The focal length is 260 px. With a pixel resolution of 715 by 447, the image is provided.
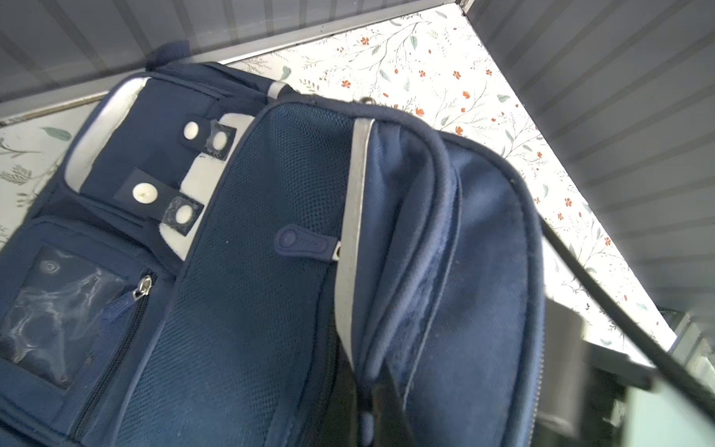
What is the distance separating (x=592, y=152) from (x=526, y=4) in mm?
286

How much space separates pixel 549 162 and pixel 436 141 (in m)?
0.505

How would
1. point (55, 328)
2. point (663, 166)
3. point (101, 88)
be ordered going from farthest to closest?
point (663, 166) > point (101, 88) > point (55, 328)

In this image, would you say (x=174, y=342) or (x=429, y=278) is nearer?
(x=429, y=278)

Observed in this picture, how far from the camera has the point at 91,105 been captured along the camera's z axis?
0.313 m

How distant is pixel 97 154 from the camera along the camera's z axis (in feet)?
0.824

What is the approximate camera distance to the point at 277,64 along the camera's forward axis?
385 mm

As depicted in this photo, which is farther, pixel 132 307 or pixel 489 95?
pixel 489 95

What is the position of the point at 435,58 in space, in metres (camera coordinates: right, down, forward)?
(0.141, -0.277, 0.463)

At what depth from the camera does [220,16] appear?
13.99 inches

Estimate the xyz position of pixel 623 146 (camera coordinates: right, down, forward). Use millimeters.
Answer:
(461, -124, 441)

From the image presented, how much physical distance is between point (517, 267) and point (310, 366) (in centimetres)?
8.3

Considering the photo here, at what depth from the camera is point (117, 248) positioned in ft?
0.683

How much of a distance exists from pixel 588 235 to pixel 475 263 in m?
0.517

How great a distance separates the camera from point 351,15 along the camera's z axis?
461 millimetres

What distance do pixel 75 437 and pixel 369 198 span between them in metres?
0.243

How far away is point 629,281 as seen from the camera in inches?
17.49

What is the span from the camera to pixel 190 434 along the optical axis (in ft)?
0.398

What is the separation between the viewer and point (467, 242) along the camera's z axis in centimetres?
8.7

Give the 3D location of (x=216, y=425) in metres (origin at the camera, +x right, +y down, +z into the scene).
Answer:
(-0.062, 0.084, 0.117)

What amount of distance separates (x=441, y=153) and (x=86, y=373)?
252mm

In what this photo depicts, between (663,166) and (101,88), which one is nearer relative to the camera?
(101,88)

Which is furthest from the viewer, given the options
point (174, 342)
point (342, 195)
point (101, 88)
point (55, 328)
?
point (101, 88)
